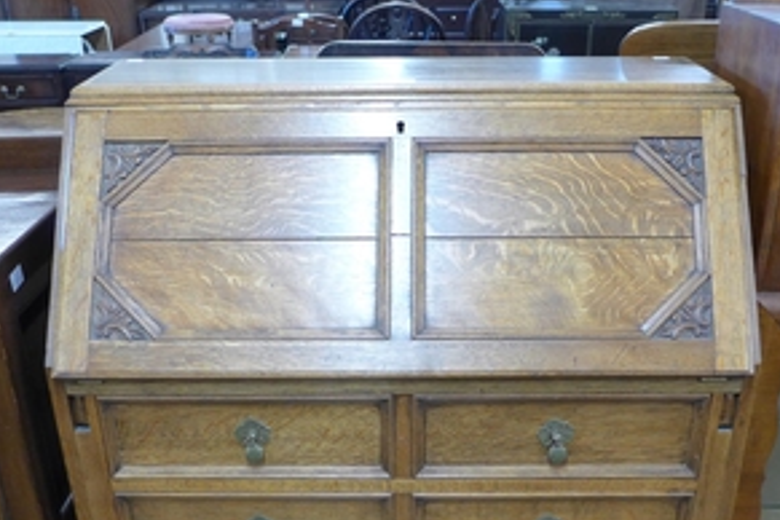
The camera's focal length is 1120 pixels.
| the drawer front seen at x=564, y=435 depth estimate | 5 ft |
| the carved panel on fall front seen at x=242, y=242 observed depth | 5 ft |
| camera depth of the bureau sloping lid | 5 ft |
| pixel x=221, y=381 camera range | 5 ft |
